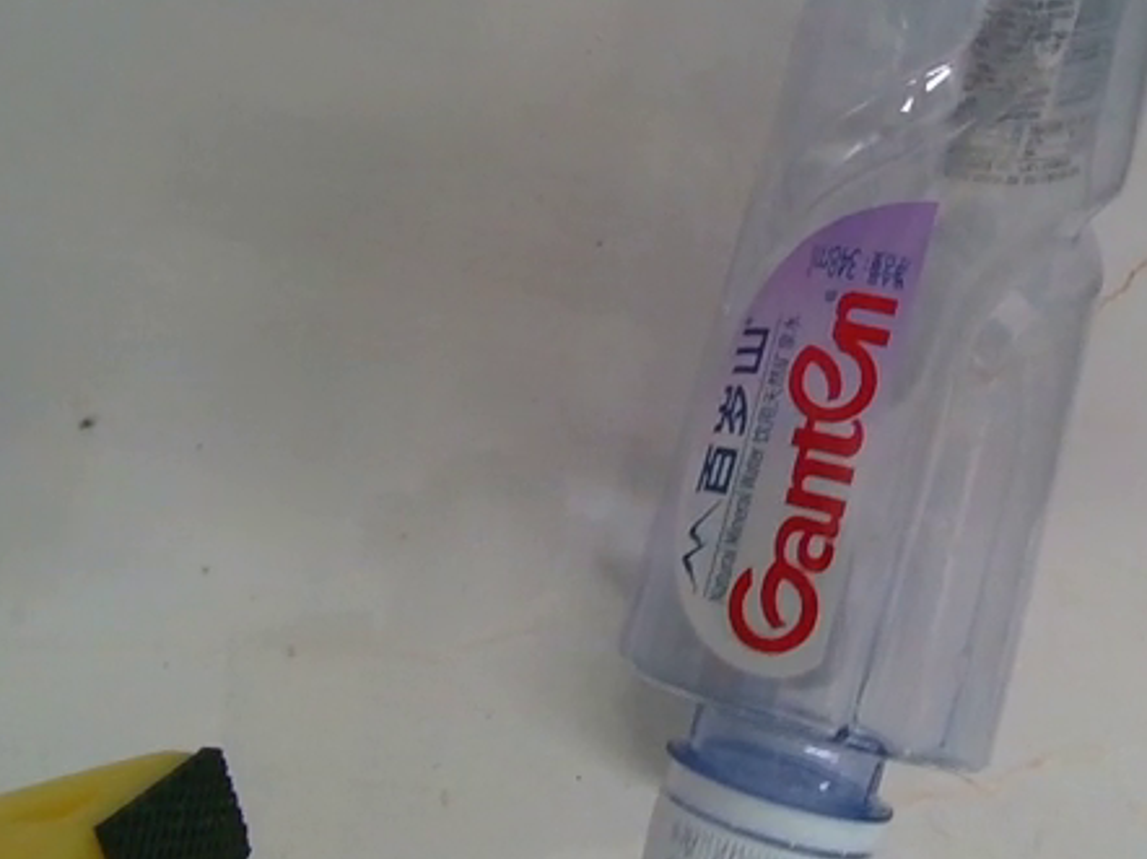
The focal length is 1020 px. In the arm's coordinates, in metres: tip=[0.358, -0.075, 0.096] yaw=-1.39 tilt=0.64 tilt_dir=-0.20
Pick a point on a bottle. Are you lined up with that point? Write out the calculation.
Bottle: pixel (847, 533)
Going straight down, the gripper lands at: (609, 696)
Offset right in the image ~ 0.022 m
Offset up in the image ~ 0.025 m
Image right, in the arm's axes = (cos(yaw), sin(yaw)) = (cos(-1.39), sin(-1.39)) = (0.180, -0.984)
Image up, in the arm's axes = (-sin(yaw), cos(yaw)) = (0.984, 0.180)
Move = offset right * image right + offset up * image up = 0.022 * (0.180, -0.984) + 0.025 * (0.984, 0.180) = (0.029, -0.017) m
New position = tip + move = (0.358, -0.075) + (0.029, -0.017) = (0.387, -0.092) m
Length of the move = sqrt(0.029**2 + (-0.017)**2) = 0.034 m
Lined up (within 0.02 m)? 0.034 >= 0.02, so no
